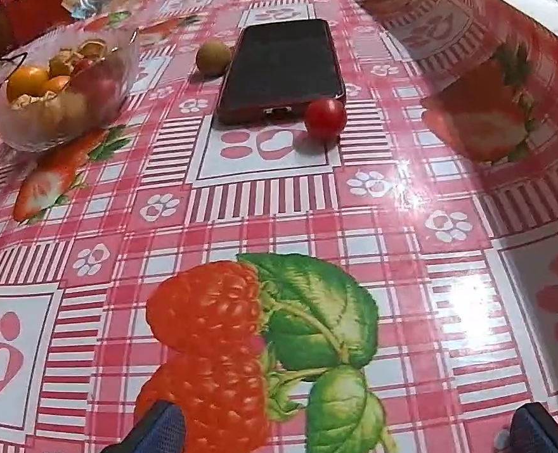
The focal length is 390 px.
The phone at [283, 68] is how far from the camera? 240 mm, roughly.
Tell me the distance between the spot at pixel [433, 310] and the spot at pixel [407, 293]. About 11 mm.
how far apart the phone at [283, 68] and the cherry tomato at [324, 116] approx 77 mm
Which one is more distant from the lens: the spot at pixel [88, 107] or the cherry tomato at [324, 116]? The spot at pixel [88, 107] is deeper.
In this picture, how far from the camera is the spot at pixel [433, 310]? I'd say 123 mm.
Is it the case that the spot at pixel [407, 293] lies farther from the camera than the brown fruit at [213, 57]? Answer yes or no. No
